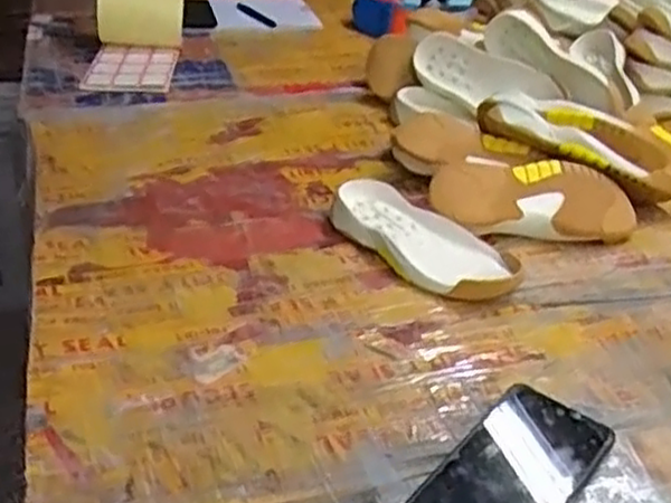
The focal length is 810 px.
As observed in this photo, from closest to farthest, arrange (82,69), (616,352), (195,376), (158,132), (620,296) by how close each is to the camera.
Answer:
(195,376) → (616,352) → (620,296) → (158,132) → (82,69)

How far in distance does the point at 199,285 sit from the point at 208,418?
0.17 metres

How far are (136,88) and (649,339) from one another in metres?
0.74

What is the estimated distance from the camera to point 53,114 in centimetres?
103.9

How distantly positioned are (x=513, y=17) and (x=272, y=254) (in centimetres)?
50.2

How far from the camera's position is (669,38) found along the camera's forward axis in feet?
3.53

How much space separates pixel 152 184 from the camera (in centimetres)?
88.5

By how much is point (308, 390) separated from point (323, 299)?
0.410ft

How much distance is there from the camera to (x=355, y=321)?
69.7 centimetres

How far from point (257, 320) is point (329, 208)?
0.659ft

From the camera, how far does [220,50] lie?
1307mm

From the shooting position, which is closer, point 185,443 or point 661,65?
point 185,443

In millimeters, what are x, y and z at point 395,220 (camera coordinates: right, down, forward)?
(59, -31, 819)

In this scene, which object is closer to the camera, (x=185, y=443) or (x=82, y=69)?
(x=185, y=443)

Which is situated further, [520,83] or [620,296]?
[520,83]

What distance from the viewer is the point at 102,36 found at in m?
1.25

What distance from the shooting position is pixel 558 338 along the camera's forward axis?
2.280 feet

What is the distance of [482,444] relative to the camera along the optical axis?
0.55 m

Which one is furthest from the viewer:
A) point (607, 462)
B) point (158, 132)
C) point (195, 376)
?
point (158, 132)

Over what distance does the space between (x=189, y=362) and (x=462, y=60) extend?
0.63m

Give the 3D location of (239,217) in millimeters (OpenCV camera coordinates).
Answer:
(-99, -35, 830)

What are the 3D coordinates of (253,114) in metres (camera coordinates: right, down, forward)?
(-0.109, -0.181, 1.066)

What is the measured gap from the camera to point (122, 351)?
643 mm
